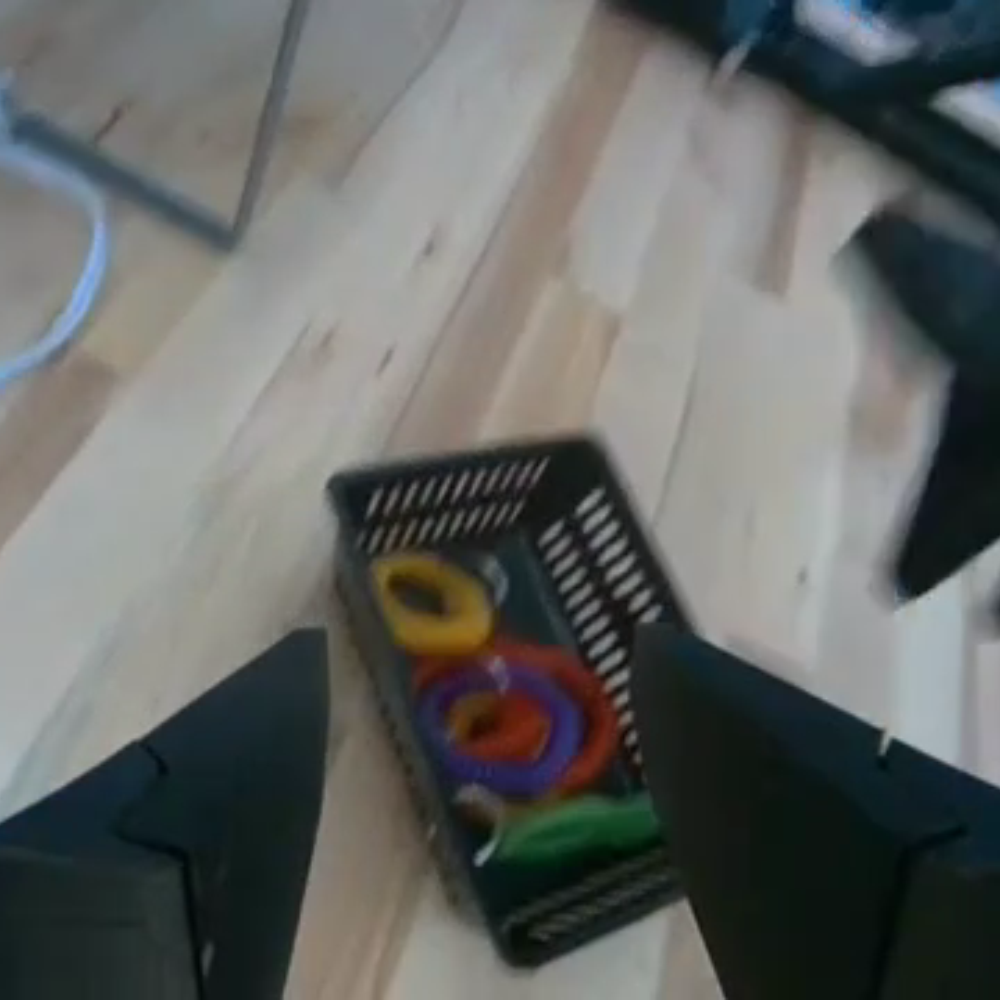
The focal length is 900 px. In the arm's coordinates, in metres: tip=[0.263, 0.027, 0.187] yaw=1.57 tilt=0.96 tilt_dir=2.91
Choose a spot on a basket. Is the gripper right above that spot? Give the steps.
Basket: at (526, 504)
Spot straight below the gripper: (239, 915)
Offset right in the picture ~ 0.091 m
Offset up in the picture ~ 0.148 m
Picture right, in the arm's axes = (cos(yaw), sin(yaw)) = (cos(1.57), sin(1.57)) = (0.001, 1.000)
Picture up, in the arm's axes = (-sin(yaw), cos(yaw)) = (-1.000, 0.001)
Move = offset right * picture right + offset up * picture up = 0.091 * (0.001, 1.000) + 0.148 * (-1.000, 0.001) = (-0.148, 0.091) m
New position = tip + move = (0.263, 0.027) + (-0.148, 0.091) = (0.115, 0.118) m
Distance to move = sqrt((-0.148)**2 + 0.091**2) = 0.174 m
Lined up (within 0.02 m)? 0.174 >= 0.02, so no
